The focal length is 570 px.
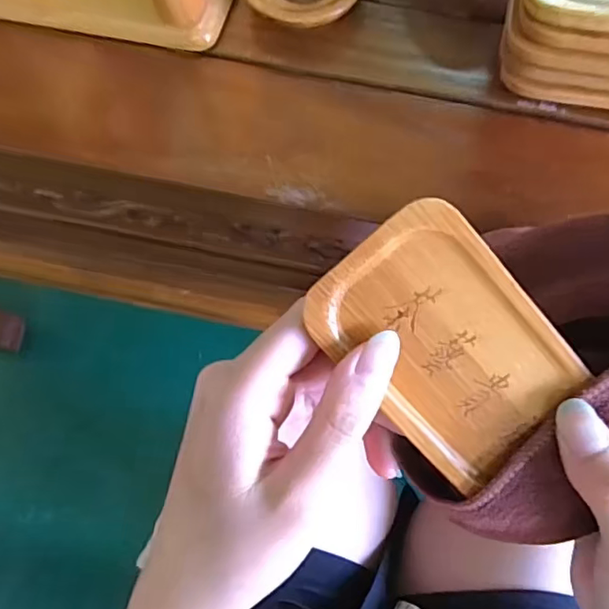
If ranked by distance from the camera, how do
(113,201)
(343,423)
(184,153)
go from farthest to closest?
(113,201), (184,153), (343,423)

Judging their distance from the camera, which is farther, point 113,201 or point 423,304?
point 113,201

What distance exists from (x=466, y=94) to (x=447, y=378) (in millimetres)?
144

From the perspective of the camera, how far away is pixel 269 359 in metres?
0.180

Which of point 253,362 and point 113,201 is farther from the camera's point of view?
point 113,201

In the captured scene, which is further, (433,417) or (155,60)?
(155,60)

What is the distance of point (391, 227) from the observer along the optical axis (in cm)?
16.9

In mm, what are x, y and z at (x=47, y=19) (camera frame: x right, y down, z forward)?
(-117, -130, 288)

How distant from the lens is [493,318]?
0.174 meters

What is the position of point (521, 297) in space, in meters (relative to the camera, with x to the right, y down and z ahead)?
(0.067, -0.002, 0.170)

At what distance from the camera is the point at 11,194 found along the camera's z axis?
1.243ft

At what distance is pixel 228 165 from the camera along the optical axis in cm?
25.9

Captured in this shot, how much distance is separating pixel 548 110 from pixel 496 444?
0.504 feet

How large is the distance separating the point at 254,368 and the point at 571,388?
102 millimetres

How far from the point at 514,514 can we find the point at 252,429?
0.096 m

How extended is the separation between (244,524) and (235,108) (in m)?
0.183

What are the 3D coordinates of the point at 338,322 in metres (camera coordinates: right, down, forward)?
(0.011, 0.006, 0.180)

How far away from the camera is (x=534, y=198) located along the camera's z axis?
24.1cm

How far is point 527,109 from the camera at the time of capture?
0.828ft

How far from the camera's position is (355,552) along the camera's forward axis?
0.436m

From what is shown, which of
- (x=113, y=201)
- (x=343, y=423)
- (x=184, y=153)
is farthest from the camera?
(x=113, y=201)

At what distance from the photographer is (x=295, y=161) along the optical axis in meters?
0.258
